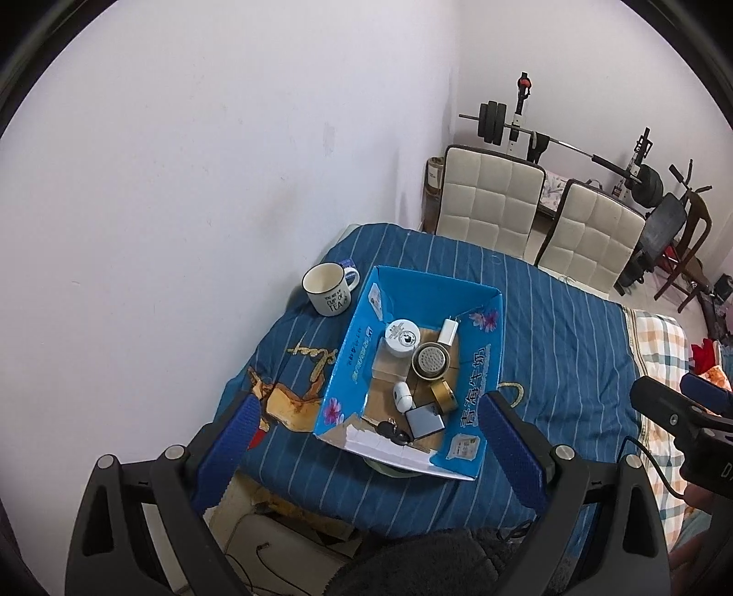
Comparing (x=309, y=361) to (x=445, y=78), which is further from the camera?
(x=445, y=78)

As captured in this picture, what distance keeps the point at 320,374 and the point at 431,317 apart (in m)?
0.261

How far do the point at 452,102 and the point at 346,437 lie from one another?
2278mm

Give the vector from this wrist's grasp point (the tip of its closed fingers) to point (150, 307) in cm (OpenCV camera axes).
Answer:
(-31.4, -3.9, 19.3)

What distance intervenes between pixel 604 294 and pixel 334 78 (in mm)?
1377

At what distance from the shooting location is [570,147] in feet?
4.609

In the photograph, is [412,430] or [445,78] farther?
[445,78]

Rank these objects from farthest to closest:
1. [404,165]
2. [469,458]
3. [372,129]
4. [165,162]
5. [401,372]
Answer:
[404,165] > [372,129] > [401,372] > [469,458] > [165,162]

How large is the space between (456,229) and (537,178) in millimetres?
440

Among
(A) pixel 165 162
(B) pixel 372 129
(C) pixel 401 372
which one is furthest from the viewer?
(B) pixel 372 129

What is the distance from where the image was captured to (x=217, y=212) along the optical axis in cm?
39.3

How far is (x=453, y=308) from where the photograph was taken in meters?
0.561

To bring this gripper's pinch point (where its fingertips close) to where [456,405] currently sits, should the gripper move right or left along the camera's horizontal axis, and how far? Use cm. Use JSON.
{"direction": "right", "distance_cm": 16.5}

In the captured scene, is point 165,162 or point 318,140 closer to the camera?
point 165,162

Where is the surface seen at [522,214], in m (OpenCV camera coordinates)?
(0.644, -0.394, 0.978)

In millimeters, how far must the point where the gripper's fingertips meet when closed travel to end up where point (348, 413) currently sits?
383

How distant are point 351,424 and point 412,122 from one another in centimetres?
121.1

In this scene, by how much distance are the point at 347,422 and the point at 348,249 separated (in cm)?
45.4

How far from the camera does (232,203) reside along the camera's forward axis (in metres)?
0.413

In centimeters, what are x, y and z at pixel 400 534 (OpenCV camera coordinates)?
(6.3, 39.9, 38.2)

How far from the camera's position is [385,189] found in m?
1.024

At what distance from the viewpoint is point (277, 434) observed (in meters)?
0.495

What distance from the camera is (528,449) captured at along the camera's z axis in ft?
0.224

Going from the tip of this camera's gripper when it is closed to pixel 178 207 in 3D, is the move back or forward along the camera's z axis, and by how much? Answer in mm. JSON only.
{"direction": "forward", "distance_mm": 189}

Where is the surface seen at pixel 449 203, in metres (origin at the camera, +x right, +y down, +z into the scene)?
(0.356, -0.449, 1.087)

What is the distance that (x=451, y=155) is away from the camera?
3.079 feet

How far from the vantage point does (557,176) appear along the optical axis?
1772 mm
